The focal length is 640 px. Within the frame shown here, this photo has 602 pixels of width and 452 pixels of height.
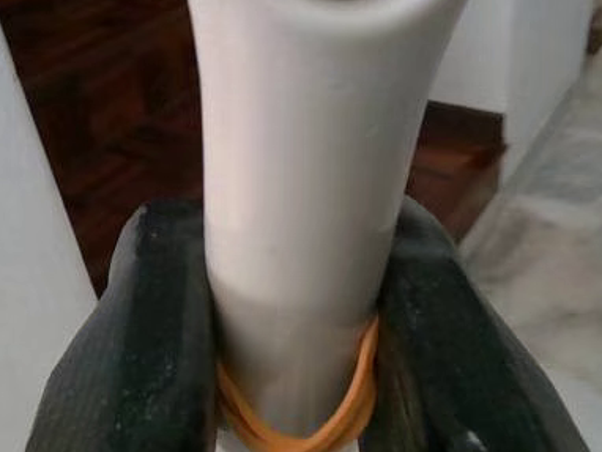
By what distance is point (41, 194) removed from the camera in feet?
1.316

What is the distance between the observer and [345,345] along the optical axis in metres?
0.073

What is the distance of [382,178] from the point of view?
0.062 metres

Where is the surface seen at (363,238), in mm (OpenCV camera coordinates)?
(6, 1, 65)

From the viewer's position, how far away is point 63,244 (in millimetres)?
430

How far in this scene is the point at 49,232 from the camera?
0.416m

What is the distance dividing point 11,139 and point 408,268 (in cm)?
35.4

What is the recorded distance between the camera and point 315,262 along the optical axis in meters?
0.064

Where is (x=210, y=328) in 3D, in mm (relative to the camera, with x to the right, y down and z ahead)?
(-9, 11, 67)

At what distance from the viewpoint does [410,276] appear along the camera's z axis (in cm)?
7.5

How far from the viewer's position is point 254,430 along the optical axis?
7.7cm

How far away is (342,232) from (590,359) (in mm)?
1134

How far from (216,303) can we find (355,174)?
0.074 ft

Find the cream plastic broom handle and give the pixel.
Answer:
(330, 125)

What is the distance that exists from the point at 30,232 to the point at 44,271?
0.033m
